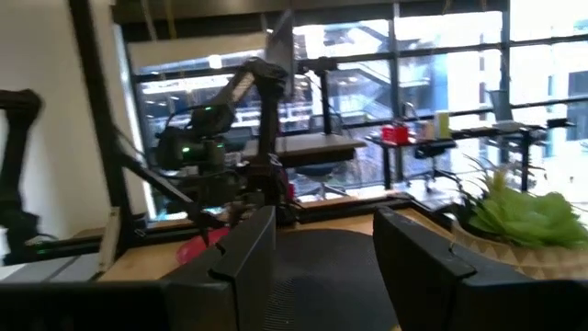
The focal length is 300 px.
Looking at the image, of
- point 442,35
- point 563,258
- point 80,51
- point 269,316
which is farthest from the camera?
point 442,35

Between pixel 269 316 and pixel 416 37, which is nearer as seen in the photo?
pixel 269 316

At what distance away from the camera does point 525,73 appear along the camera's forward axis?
11.532 feet

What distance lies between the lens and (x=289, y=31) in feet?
3.73

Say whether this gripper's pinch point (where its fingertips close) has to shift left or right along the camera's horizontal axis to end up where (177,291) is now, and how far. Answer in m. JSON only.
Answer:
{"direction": "left", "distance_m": 0.026}

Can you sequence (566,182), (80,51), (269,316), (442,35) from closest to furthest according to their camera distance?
(269,316), (80,51), (566,182), (442,35)

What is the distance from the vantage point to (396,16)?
3.40m

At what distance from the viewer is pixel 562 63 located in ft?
11.55

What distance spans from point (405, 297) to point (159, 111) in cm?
362.7

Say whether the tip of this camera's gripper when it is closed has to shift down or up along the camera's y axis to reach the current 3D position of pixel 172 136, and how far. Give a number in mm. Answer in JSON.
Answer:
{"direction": "up", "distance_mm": 70}

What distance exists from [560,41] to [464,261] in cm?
480.2

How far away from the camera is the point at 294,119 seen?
3.36 metres

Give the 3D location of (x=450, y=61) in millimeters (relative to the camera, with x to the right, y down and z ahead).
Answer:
(1821, -1265, 3561)

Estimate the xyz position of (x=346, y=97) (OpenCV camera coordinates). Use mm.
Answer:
(568, -822, 3533)

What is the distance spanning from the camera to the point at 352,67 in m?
3.48

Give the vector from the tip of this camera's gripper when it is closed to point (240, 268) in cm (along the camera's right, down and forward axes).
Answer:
(-2.3, 0.3, -4.5)

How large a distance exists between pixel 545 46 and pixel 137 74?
465.7cm

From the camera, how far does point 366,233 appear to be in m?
0.66

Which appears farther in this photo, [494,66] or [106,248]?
[494,66]

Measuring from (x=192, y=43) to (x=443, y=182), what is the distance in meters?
3.29

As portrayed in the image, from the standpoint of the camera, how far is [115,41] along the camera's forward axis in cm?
296.0

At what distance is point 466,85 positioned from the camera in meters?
3.62

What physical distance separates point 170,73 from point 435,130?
2.72 m

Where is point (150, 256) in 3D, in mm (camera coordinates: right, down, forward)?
(-328, 197, 656)

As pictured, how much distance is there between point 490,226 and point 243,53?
3.28 m

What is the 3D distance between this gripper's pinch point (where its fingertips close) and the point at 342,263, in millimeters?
471
